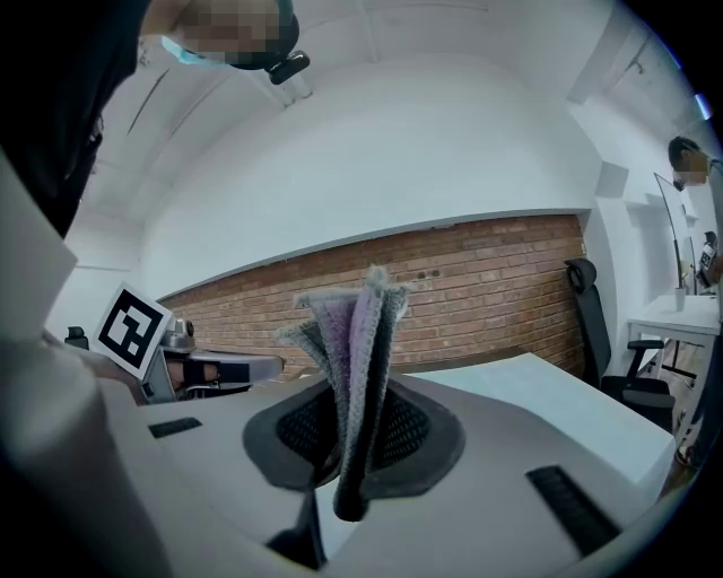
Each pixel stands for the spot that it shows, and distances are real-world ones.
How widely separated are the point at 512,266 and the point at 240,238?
159.8cm

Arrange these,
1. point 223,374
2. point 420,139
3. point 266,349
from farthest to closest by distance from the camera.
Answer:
1. point 266,349
2. point 420,139
3. point 223,374

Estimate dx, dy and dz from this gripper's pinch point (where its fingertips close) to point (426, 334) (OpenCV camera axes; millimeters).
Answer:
(335, 189, 693)

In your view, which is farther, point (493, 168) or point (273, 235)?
point (273, 235)

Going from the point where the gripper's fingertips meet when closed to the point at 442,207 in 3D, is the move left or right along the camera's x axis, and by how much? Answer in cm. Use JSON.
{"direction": "right", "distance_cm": 37.0}

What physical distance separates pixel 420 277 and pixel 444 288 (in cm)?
13.0

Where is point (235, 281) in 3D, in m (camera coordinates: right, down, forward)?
(-0.958, -0.034, 1.142)

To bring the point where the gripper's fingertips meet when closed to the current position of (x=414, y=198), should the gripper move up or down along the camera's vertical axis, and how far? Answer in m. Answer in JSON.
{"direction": "up", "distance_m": 0.453}

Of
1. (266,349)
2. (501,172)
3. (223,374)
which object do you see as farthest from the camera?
(266,349)

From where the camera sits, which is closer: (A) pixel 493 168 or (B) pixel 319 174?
(A) pixel 493 168

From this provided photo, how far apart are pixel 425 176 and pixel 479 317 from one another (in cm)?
73.0

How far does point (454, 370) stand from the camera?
635 mm

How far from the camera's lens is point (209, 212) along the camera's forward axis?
1.083 meters

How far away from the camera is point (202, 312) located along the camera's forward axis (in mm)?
1272

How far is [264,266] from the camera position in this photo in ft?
3.491

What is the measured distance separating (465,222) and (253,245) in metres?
1.207

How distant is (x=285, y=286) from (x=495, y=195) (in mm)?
1236

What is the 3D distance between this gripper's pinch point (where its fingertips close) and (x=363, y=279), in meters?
0.794

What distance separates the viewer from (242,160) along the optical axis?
1014 mm

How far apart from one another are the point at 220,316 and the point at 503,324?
1950mm

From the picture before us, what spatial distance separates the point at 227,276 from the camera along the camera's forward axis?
1.069 m

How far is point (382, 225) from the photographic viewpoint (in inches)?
29.15

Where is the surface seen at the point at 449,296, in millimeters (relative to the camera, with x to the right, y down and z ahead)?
(436, 50, 783)

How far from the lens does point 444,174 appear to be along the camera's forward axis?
2.197 ft

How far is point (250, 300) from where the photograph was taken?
1094mm

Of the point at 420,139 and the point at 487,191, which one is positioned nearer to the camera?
the point at 487,191

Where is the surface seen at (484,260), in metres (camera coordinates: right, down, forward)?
(0.621, -0.130, 0.743)
